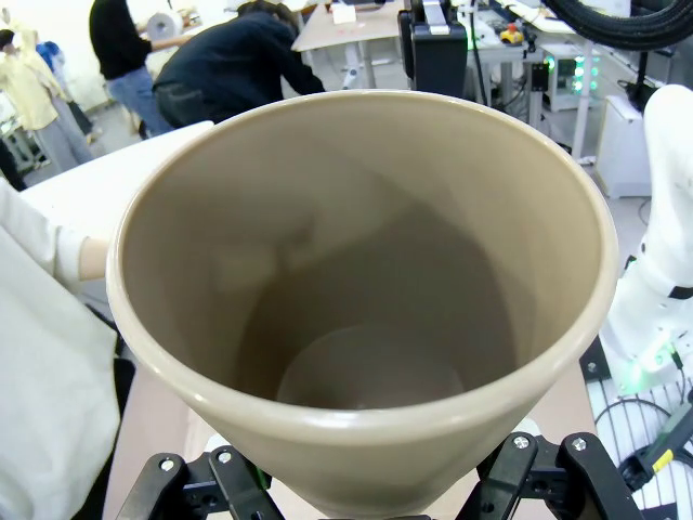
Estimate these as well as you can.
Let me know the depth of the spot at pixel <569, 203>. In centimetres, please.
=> 7.4
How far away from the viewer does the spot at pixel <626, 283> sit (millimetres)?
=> 504
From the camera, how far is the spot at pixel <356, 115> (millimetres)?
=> 106
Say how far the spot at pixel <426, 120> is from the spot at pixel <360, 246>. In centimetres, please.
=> 4.3
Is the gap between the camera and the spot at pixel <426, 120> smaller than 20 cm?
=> yep
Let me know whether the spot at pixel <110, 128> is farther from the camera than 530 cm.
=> nope
